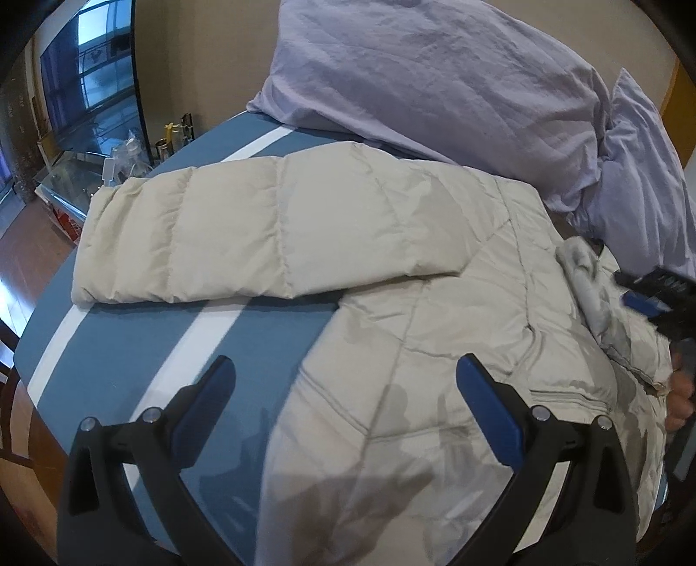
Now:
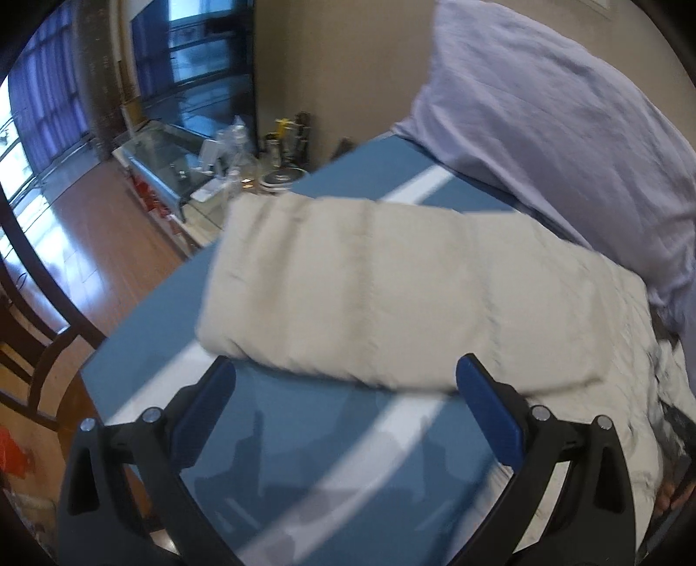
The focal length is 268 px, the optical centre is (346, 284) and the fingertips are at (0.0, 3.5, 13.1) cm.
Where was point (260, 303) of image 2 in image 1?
[100, 259]
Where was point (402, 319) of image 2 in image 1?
[194, 245]
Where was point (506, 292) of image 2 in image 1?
[302, 205]
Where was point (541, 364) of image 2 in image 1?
[340, 259]
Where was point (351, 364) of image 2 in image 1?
[152, 286]
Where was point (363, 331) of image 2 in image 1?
[163, 261]
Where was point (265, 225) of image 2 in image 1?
[109, 204]
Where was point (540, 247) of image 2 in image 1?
[357, 162]
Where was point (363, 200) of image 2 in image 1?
[187, 168]
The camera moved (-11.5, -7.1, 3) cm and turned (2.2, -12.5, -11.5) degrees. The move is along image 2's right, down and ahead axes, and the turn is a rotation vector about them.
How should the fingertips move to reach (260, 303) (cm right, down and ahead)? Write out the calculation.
Same point in image 1: (100, 259)
Lens distortion: too large to triangulate
Depth ≈ 18.4 cm
Right of the camera ≈ -6.2 cm
Down from the camera ≈ 1.4 cm
From the fingertips = (right, down, depth) - fingertips = (-6.2, 1.4, 18.4) - (0.0, 3.5, 13.1) = (-6.2, -2.1, 5.3) cm
Would closing now pinch that exact spot? no
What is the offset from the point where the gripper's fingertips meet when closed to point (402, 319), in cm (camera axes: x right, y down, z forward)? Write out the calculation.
Same point in image 1: (194, 245)
Lens distortion: too large to triangulate
Depth ≈ 19.4 cm
Right of the camera = (x - centre x) × depth / focal length = (402 - 346) × 19.4 / 268 = 4.1 cm
Down from the camera = (y - centre y) × depth / focal length = (319 - 284) × 19.4 / 268 = 2.5 cm
From the fingertips = (right, down, depth) - fingertips = (4.1, 2.5, 19.4) - (0.0, 3.5, 13.1) = (4.1, -1.0, 6.3) cm
Would closing now pinch that exact spot? no
